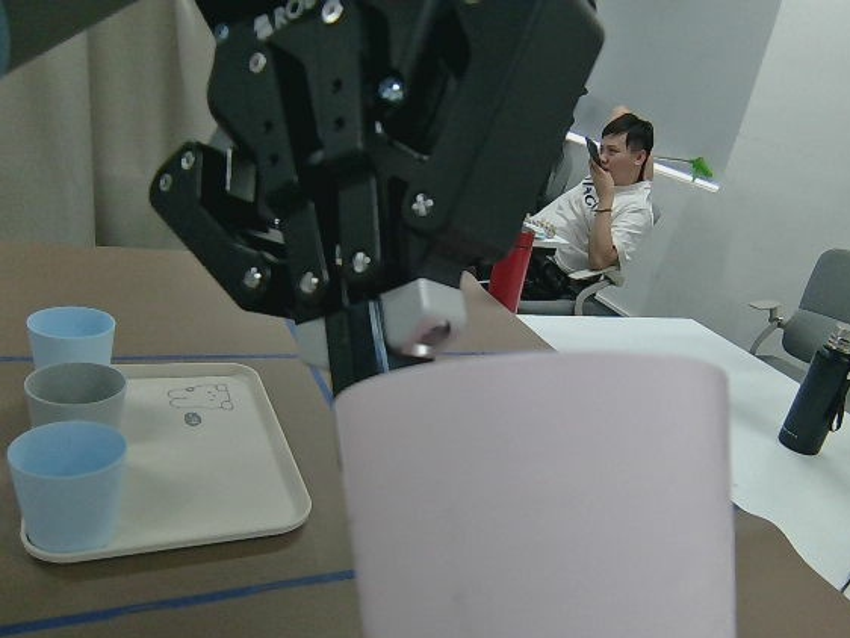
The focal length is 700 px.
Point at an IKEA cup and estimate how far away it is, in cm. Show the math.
Position in the image: (65, 392)
Edges: (26, 393), (124, 395)
Size in pixels = √((124 − 26)² + (395 − 393)²) = 98 px
True size ≈ 8.1 cm
Distance from the camera = focal length × true size ÷ size in pixels = 700 × 8.1 ÷ 98 = 57.9 cm
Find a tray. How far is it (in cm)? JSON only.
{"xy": [214, 476], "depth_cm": 65.3}
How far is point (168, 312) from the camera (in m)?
0.95
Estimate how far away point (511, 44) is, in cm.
15.3
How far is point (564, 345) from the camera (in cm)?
143.2
